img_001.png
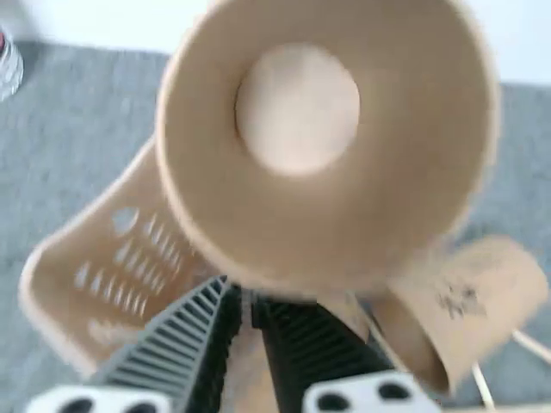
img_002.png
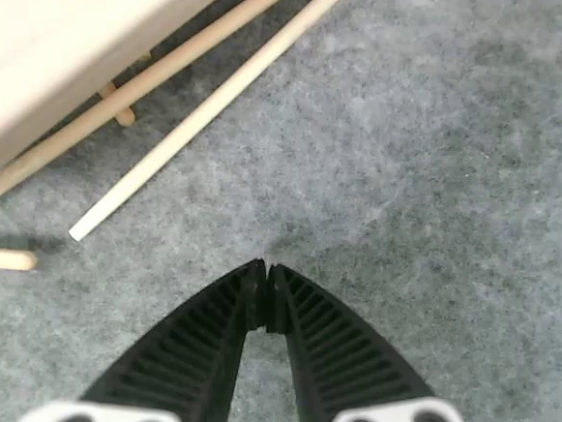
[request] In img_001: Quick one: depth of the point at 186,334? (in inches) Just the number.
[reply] 3.7
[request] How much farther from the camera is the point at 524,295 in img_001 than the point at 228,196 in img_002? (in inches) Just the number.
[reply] 2.9
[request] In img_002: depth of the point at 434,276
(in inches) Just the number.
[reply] 5.3
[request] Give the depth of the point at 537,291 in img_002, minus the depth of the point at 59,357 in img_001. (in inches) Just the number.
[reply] -4.3
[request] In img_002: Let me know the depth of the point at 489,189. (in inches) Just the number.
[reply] 5.4
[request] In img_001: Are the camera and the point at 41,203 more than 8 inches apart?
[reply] yes
